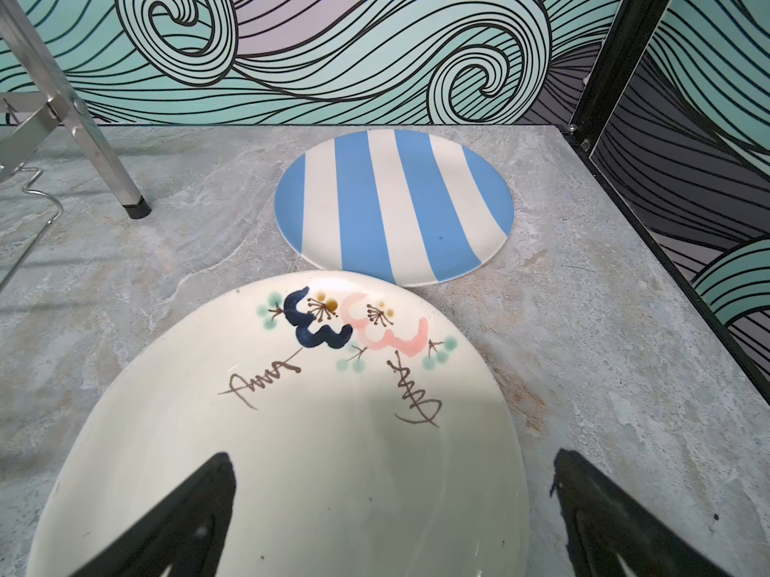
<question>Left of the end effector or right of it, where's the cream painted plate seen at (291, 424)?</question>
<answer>left</answer>
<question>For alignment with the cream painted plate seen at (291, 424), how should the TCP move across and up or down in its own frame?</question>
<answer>left: 52 mm / down: 53 mm</answer>
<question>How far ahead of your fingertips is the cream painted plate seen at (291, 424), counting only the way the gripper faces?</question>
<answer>62 mm</answer>
